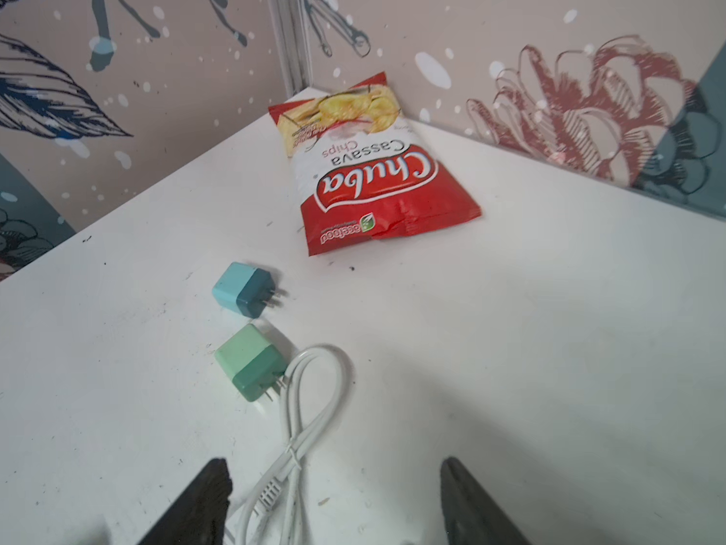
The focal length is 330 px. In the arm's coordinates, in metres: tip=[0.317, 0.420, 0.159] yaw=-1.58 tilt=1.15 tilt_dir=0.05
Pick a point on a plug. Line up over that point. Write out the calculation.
Plug: at (268, 492)
Where the gripper would land: (360, 525)
Offset right in the picture ~ -0.060 m
Offset up in the picture ~ 0.017 m
Picture right, in the arm's axes = (cos(yaw), sin(yaw)) = (cos(-1.58), sin(-1.58)) = (-0.009, -1.000)
Picture up, in the arm's axes = (-sin(yaw), cos(yaw)) = (1.000, -0.009)
Move = offset right * picture right + offset up * picture up = -0.060 * (-0.009, -1.000) + 0.017 * (1.000, -0.009) = (0.018, 0.060) m
Target = tip + move = (0.317, 0.420) + (0.018, 0.060) = (0.335, 0.480) m
Distance to move = sqrt(0.018**2 + 0.060**2) = 0.063 m
Lined up to begin with (within 0.02 m)? 0.063 >= 0.02, so no
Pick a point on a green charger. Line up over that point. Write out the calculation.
Green charger: at (249, 368)
Where the gripper would land: (360, 525)
Offset right in the picture ~ -0.080 m
Offset up in the picture ~ 0.094 m
Picture right, in the arm's axes = (cos(yaw), sin(yaw)) = (cos(-1.58), sin(-1.58)) = (-0.009, -1.000)
Picture up, in the arm's axes = (-sin(yaw), cos(yaw)) = (1.000, -0.009)
Move = offset right * picture right + offset up * picture up = -0.080 * (-0.009, -1.000) + 0.094 * (1.000, -0.009) = (0.095, 0.079) m
Target = tip + move = (0.317, 0.420) + (0.095, 0.079) = (0.412, 0.499) m
Distance to move = sqrt(0.095**2 + 0.079**2) = 0.124 m
Lined up to begin with (within 0.02 m)? 0.124 >= 0.02, so no
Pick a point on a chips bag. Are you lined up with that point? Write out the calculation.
Chips bag: at (373, 167)
Where the gripper would land: (360, 525)
Offset right in the picture ~ 0.033 m
Offset up in the picture ~ 0.299 m
Picture right, in the arm's axes = (cos(yaw), sin(yaw)) = (cos(-1.58), sin(-1.58)) = (-0.009, -1.000)
Picture up, in the arm's axes = (-sin(yaw), cos(yaw)) = (1.000, -0.009)
Move = offset right * picture right + offset up * picture up = 0.033 * (-0.009, -1.000) + 0.299 * (1.000, -0.009) = (0.299, -0.036) m
Target = tip + move = (0.317, 0.420) + (0.299, -0.036) = (0.616, 0.384) m
Distance to move = sqrt(0.299**2 + (-0.036)**2) = 0.301 m
Lined up (within 0.02 m)? 0.301 >= 0.02, so no
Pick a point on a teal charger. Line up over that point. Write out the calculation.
Teal charger: at (244, 290)
Where the gripper would land: (360, 525)
Offset right in the picture ~ -0.096 m
Offset up in the picture ~ 0.166 m
Picture right, in the arm's axes = (cos(yaw), sin(yaw)) = (cos(-1.58), sin(-1.58)) = (-0.009, -1.000)
Picture up, in the arm's axes = (-sin(yaw), cos(yaw)) = (1.000, -0.009)
Move = offset right * picture right + offset up * picture up = -0.096 * (-0.009, -1.000) + 0.166 * (1.000, -0.009) = (0.167, 0.095) m
Target = tip + move = (0.317, 0.420) + (0.167, 0.095) = (0.484, 0.515) m
Distance to move = sqrt(0.167**2 + 0.095**2) = 0.192 m
Lined up to begin with (within 0.02 m)? 0.192 >= 0.02, so no
